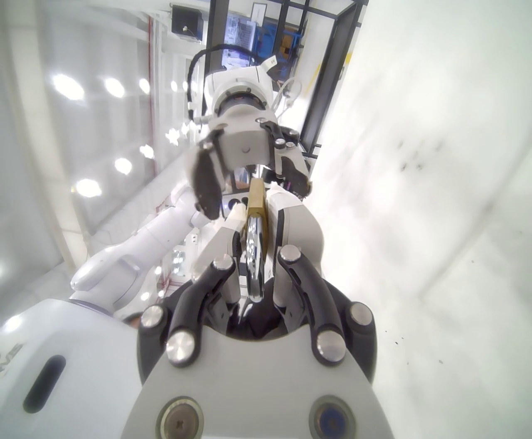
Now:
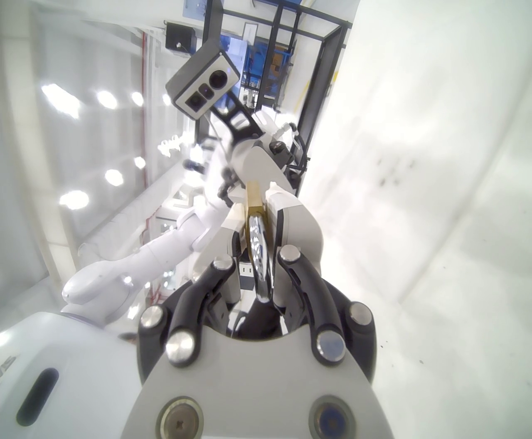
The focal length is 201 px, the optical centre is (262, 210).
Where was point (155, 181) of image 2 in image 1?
[164, 169]
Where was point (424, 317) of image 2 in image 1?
[447, 314]
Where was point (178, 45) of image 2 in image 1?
[185, 28]
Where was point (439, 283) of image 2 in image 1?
[466, 278]
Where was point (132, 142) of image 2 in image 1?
[140, 130]
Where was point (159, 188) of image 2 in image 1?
[168, 176]
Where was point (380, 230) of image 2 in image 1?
[399, 219]
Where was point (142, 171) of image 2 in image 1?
[151, 160]
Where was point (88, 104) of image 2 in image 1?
[96, 92]
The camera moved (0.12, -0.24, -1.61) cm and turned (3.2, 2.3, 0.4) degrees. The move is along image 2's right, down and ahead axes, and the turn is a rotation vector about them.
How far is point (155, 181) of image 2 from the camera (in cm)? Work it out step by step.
Same point in image 1: (164, 169)
Lens distortion: small
Corrected for the turn = (164, 169) rotated by (-3.2, -2.3, -0.4) degrees = (155, 181)
Parallax in x = 155 − 155 = 0 px, too small to triangulate
Depth ≈ 555.0 cm
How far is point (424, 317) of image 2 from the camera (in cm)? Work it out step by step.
Same point in image 1: (447, 314)
Lens distortion: too large to triangulate
Depth ≈ 18.0 cm
